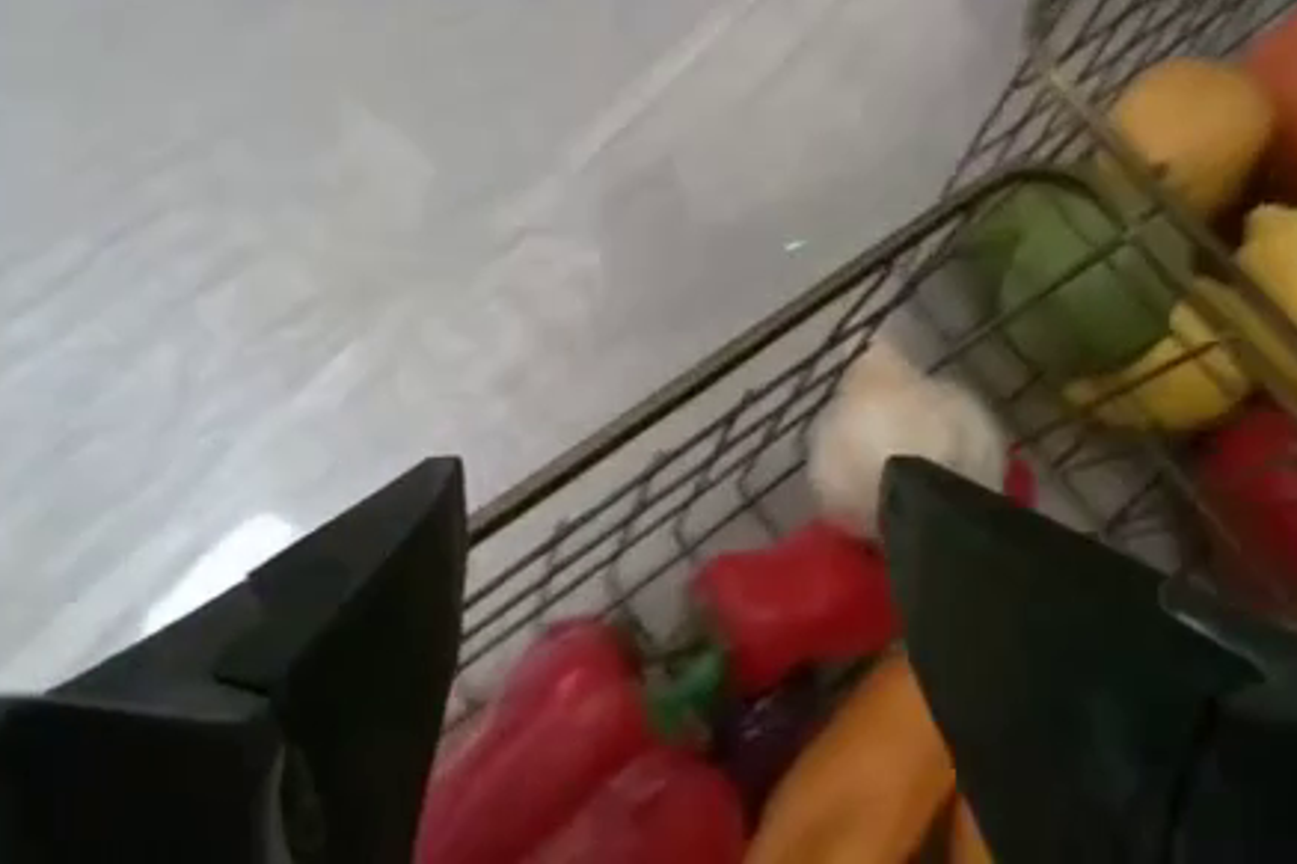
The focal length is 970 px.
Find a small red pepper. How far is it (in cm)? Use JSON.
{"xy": [559, 731], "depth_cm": 21.4}
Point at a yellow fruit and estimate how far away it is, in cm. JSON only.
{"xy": [1191, 111], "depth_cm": 32.5}
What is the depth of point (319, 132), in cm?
31.4
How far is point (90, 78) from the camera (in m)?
0.31
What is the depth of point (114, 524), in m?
0.26
